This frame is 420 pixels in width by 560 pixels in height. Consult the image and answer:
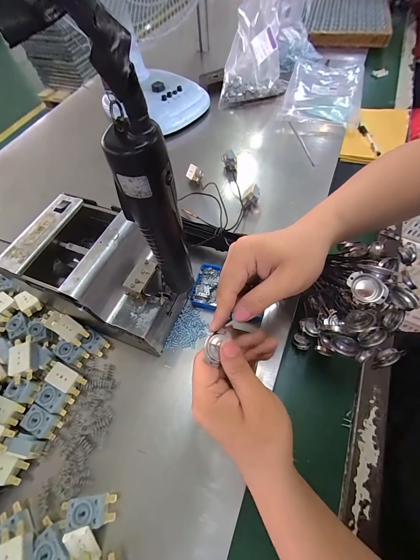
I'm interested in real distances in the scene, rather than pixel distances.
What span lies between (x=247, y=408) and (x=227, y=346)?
0.172 feet

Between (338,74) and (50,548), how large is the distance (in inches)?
43.16

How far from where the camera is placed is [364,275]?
24.3 cm

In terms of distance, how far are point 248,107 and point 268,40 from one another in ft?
0.48

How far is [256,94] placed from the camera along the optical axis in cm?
68.2

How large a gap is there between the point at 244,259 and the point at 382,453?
292 millimetres

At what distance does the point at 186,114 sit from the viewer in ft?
2.07

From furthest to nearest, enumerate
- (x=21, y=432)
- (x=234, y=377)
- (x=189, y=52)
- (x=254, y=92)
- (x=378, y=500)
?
(x=189, y=52) > (x=254, y=92) > (x=21, y=432) > (x=378, y=500) > (x=234, y=377)

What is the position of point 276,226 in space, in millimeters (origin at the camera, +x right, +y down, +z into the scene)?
(236, -188, 883)

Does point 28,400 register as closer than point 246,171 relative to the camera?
Yes

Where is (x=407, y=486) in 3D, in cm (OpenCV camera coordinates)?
(21.0, 22.0, 26.6)

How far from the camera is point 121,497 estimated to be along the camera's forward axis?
28.2cm

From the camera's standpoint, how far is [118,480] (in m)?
0.29

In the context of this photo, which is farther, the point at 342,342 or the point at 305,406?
the point at 305,406

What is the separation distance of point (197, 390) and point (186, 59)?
3.815 ft

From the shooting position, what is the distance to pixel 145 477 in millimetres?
292

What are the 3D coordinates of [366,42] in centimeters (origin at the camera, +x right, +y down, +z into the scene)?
(49.8, -75.2, 79.5)

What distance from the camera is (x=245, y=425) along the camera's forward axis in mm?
204

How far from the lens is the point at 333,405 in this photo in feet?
1.07

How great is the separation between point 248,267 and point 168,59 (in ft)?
3.64

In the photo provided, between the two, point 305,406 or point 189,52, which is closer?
point 305,406

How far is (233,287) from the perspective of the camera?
0.22 m

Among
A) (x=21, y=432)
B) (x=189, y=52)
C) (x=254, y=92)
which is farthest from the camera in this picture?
(x=189, y=52)
